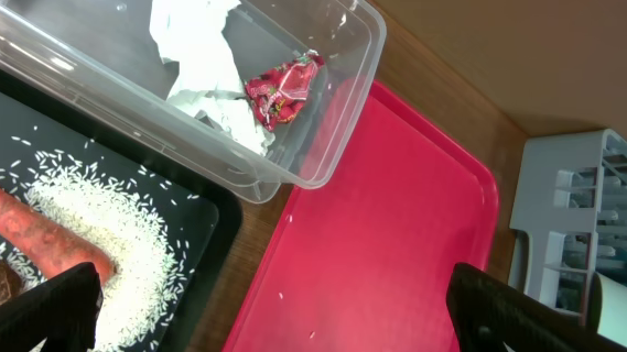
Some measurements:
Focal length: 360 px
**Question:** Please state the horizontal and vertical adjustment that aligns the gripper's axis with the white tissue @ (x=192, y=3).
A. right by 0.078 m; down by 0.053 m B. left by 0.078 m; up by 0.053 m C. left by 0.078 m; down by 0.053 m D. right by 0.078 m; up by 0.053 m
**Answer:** B.

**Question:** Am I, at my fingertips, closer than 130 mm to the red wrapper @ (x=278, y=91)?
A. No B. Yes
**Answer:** A.

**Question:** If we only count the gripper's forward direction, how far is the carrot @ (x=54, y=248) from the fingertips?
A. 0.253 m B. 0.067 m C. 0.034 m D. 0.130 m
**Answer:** D.

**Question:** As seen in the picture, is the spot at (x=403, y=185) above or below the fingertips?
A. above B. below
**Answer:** A.

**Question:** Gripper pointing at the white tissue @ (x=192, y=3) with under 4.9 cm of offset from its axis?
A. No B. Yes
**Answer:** A.

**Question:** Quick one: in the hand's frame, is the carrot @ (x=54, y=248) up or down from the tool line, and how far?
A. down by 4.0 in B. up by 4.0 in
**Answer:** A.

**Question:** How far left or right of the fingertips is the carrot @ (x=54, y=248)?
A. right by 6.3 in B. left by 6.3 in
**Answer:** B.

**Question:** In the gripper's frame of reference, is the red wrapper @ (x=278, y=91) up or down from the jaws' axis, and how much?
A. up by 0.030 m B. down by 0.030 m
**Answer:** B.

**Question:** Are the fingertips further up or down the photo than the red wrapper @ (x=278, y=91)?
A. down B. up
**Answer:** A.

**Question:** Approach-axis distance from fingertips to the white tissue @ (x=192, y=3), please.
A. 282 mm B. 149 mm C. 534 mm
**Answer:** A.

